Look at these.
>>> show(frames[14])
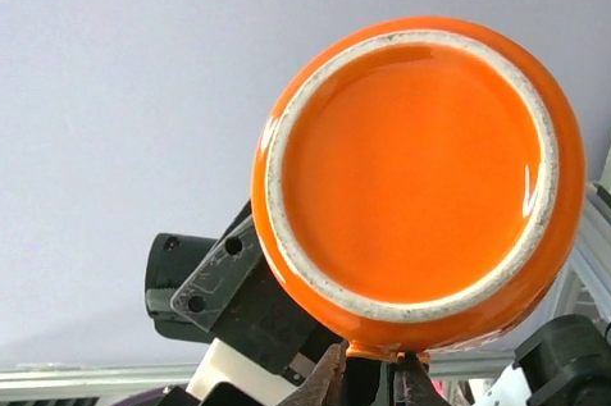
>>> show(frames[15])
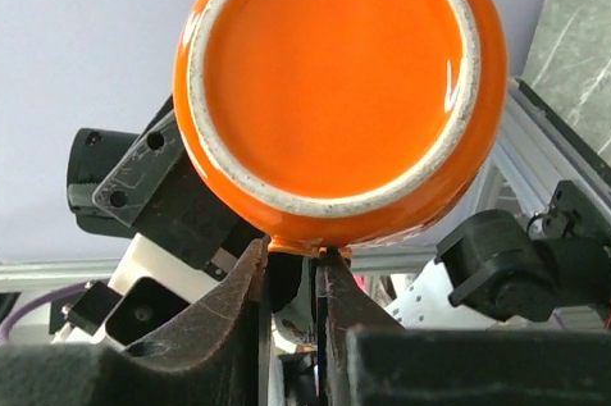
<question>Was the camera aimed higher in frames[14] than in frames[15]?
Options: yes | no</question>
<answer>yes</answer>
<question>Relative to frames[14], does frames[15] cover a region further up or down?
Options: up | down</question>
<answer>down</answer>
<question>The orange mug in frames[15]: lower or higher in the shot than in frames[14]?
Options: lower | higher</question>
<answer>higher</answer>
